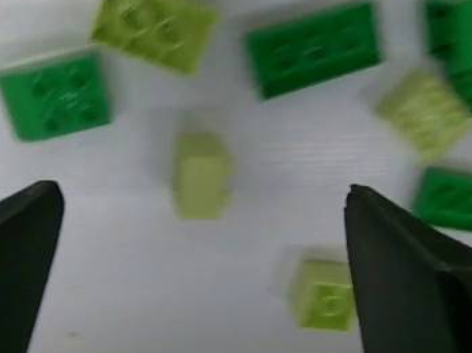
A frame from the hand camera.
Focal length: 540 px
Which way could the green brick @ <148, 22> slide in the image and risk hitting the dark green lego @ <314, 49>, left or right?
right
Suppose you tipped the photo onto its side so its top edge faced right. Which of the lime brick @ <323, 300> or the green brick @ <148, 22> would sit nearer the left edge?
the lime brick
Would the green brick @ <148, 22> have to move rightward in the image to sit directly above or below the dark green lego @ <314, 49>?
yes
